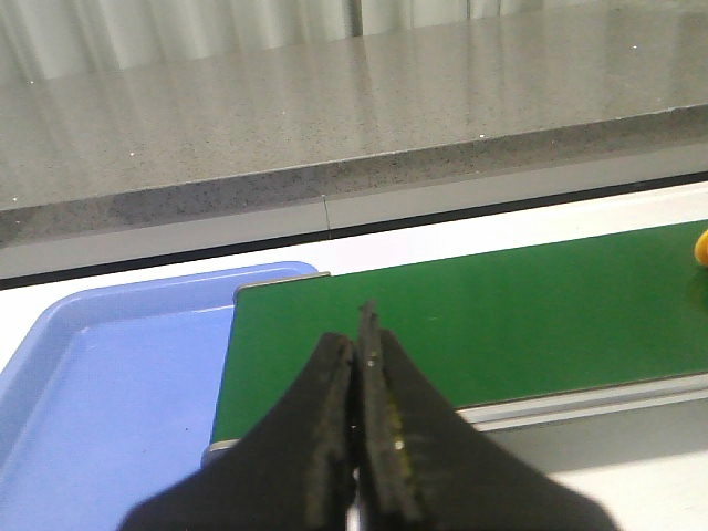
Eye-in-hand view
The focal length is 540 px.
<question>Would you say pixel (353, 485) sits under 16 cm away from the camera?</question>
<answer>yes</answer>
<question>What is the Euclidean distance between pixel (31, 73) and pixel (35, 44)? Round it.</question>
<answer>A string stretched from pixel (31, 73) to pixel (35, 44) would measure 7 cm.</answer>
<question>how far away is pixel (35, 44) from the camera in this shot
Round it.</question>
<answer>In this image, the depth of pixel (35, 44) is roughly 105 cm.</answer>
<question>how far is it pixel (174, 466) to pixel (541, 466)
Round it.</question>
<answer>The Euclidean distance from pixel (174, 466) to pixel (541, 466) measures 25 cm.</answer>
